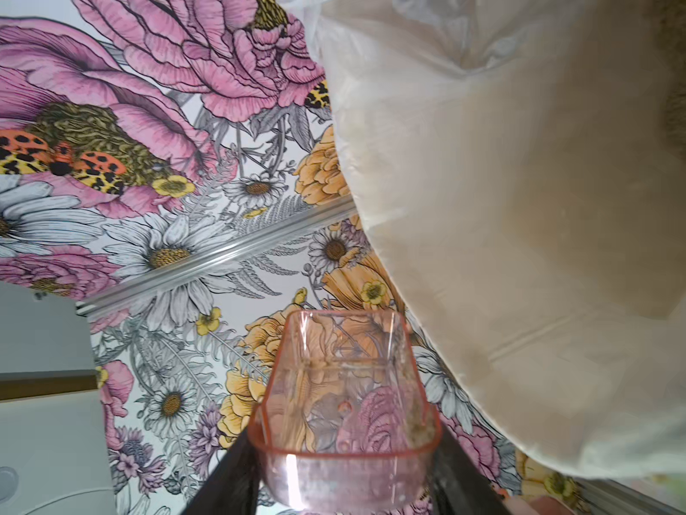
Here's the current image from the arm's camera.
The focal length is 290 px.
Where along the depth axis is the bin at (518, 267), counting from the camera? 21.0 cm
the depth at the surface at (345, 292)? 70.9 cm
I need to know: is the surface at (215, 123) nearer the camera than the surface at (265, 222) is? yes
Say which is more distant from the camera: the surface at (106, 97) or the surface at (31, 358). the surface at (31, 358)
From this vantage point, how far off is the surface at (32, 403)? 132.0 cm
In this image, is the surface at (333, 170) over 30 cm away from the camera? yes
